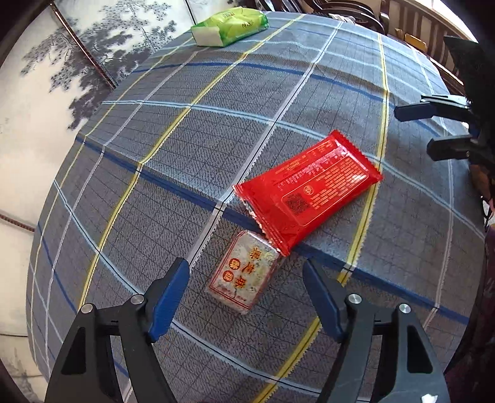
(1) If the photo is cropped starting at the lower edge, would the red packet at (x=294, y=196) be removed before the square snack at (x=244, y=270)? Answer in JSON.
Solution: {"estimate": "no"}
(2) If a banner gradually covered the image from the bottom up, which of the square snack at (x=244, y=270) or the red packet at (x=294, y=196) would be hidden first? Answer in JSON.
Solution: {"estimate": "the square snack"}
